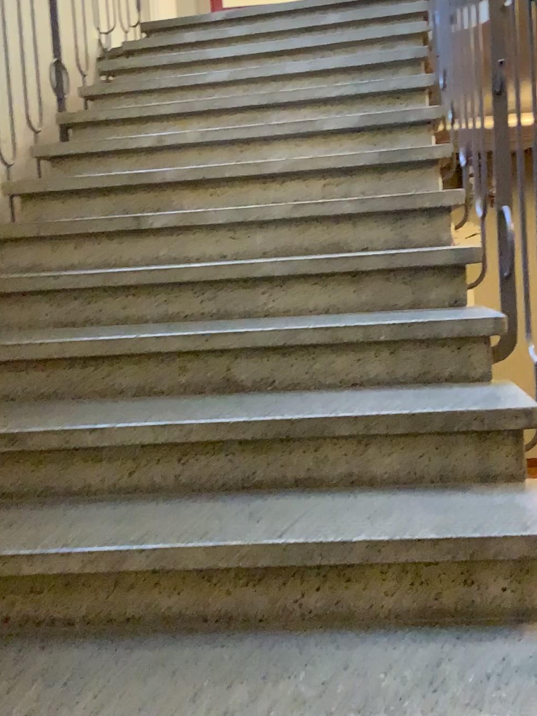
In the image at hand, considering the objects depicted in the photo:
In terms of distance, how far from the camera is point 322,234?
2621 mm

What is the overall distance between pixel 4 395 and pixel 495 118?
4.71 ft

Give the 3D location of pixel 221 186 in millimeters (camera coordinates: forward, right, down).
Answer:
(2931, -161, -592)

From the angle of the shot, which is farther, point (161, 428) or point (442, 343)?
point (442, 343)

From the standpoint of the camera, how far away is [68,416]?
2083 mm

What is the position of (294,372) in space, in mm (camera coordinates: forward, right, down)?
(2155, 64, 34)

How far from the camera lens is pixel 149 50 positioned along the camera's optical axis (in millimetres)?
4387

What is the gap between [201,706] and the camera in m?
1.34

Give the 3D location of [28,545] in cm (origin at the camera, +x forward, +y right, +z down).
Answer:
(164, -46, 35)

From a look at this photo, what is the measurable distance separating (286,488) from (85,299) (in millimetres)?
1012

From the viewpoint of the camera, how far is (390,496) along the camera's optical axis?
1.78 m

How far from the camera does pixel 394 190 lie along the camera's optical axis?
8.98 feet

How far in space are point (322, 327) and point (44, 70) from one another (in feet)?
6.75

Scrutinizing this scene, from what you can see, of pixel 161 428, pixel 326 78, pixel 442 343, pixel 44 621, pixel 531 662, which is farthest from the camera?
pixel 326 78

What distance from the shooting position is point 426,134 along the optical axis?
3.05 metres

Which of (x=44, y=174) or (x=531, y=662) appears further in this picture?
(x=44, y=174)

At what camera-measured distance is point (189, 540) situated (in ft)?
5.27

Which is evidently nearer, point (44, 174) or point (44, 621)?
point (44, 621)

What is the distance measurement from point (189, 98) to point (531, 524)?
2712 millimetres

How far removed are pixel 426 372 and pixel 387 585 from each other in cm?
67

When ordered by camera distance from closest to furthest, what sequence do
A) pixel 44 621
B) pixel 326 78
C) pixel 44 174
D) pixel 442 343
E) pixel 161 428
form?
pixel 44 621 → pixel 161 428 → pixel 442 343 → pixel 44 174 → pixel 326 78

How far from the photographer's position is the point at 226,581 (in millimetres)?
1617

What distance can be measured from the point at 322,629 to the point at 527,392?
2.11ft
